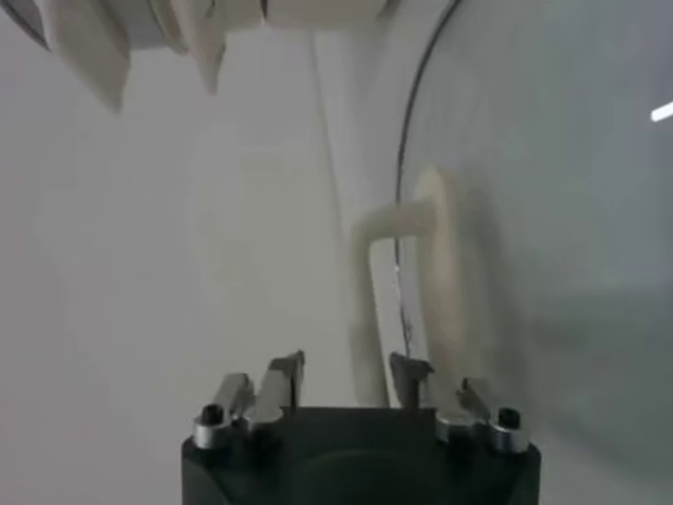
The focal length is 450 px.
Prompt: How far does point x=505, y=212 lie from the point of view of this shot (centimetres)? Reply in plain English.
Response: Point x=505, y=212 is at a depth of 19.0cm.

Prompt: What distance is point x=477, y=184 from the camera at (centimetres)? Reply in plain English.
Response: Point x=477, y=184 sits 23.5cm from the camera.

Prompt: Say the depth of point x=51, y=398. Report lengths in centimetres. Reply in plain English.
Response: From the viewpoint of this photo, point x=51, y=398 is 48.2cm away.

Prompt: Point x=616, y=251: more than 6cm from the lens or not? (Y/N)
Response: Y

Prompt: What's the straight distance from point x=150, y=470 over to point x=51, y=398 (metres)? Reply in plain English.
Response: A string stretched from point x=150, y=470 to point x=51, y=398 would measure 0.133m.

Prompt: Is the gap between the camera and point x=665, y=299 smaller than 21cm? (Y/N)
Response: Y

